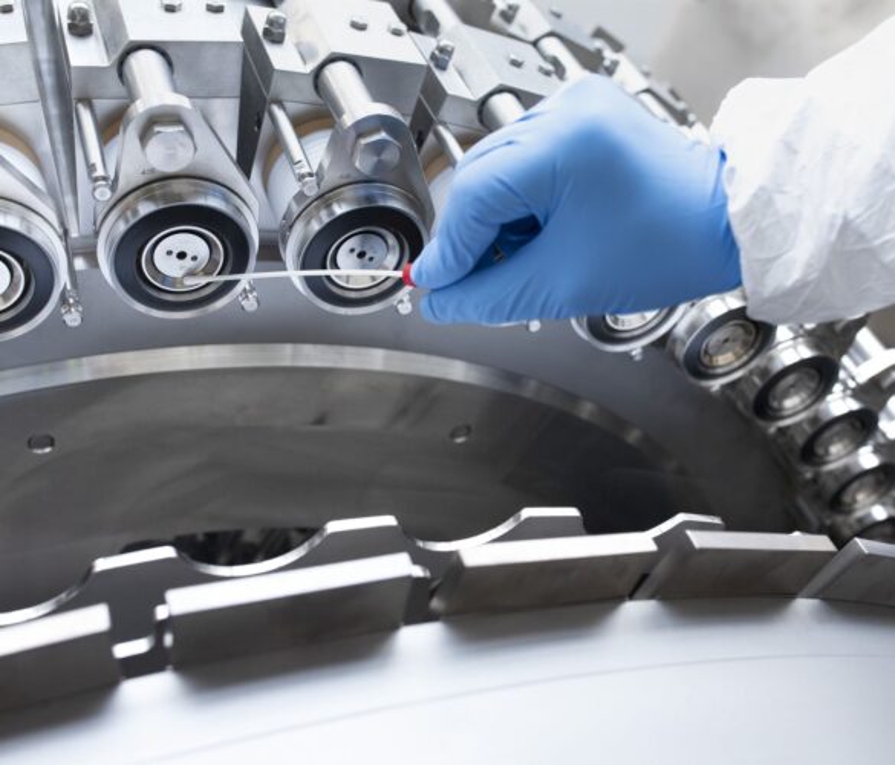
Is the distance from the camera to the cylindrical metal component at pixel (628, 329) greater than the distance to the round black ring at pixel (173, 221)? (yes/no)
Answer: Yes
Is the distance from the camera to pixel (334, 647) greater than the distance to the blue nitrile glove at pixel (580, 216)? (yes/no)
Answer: No
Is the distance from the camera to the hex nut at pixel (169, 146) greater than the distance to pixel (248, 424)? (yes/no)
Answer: No
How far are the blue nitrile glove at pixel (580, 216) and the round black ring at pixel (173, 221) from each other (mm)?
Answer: 196
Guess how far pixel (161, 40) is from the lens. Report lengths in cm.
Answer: 69.2
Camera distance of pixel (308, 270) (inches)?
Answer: 28.6
